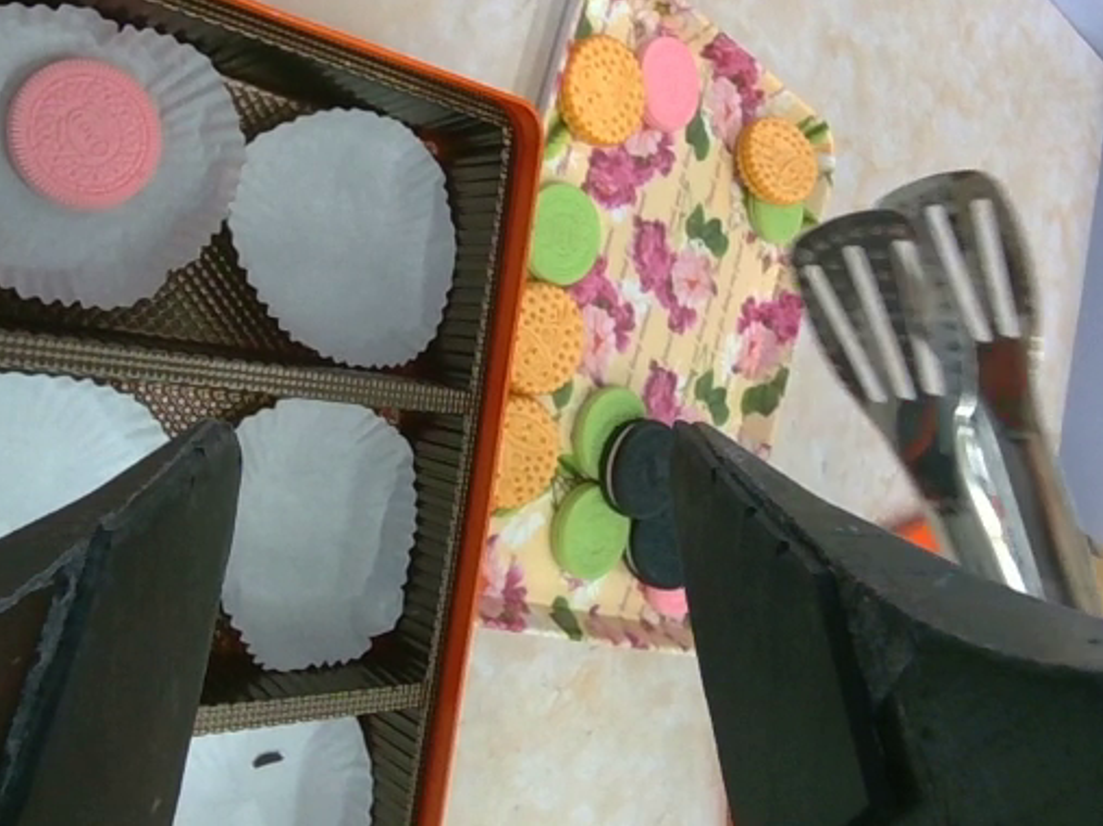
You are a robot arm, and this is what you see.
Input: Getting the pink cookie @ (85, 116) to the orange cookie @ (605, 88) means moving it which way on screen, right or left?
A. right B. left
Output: A.
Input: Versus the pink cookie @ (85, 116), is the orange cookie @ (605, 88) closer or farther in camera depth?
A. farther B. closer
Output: A.
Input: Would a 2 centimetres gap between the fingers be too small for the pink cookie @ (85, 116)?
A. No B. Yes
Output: B.
